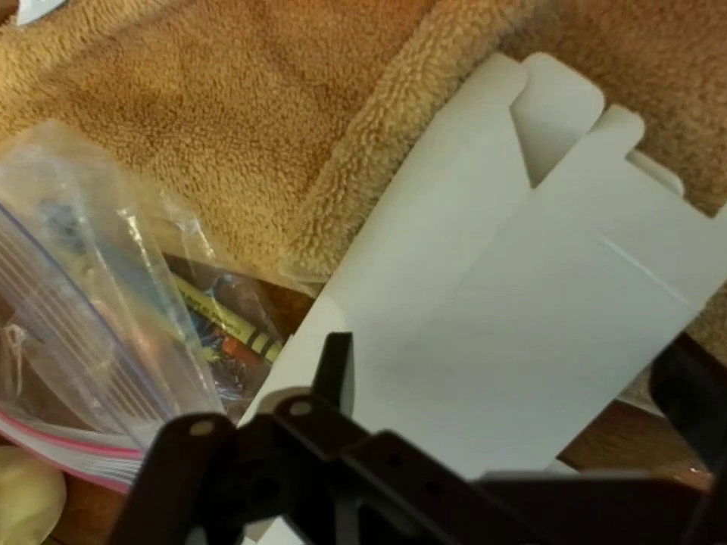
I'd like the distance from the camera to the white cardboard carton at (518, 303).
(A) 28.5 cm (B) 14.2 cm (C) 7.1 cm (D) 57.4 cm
B
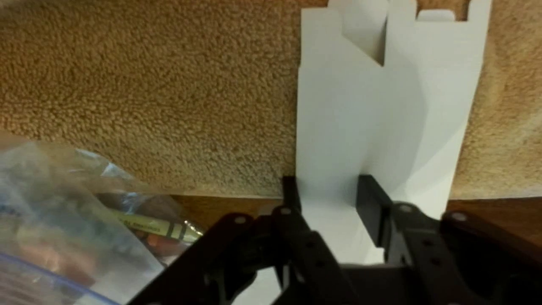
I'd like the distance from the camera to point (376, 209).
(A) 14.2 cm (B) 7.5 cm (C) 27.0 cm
A
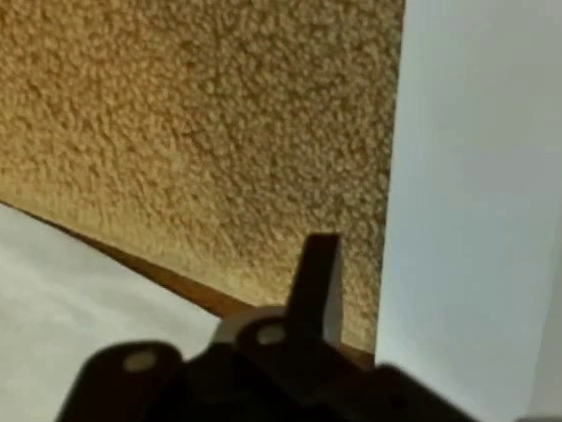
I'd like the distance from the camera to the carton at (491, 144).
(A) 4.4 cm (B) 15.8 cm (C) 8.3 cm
B
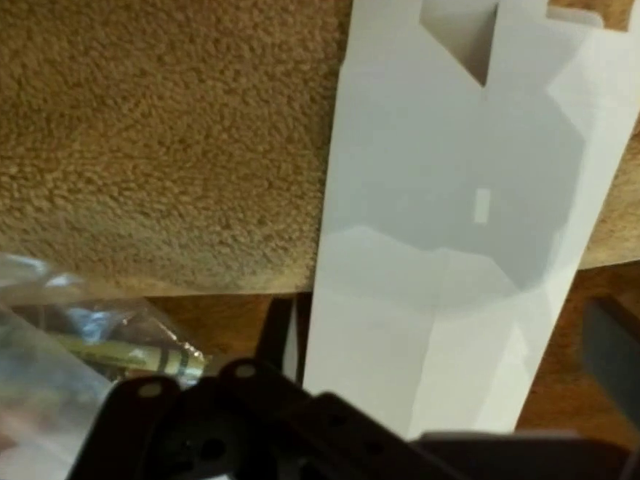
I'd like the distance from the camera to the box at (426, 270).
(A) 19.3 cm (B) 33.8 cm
A
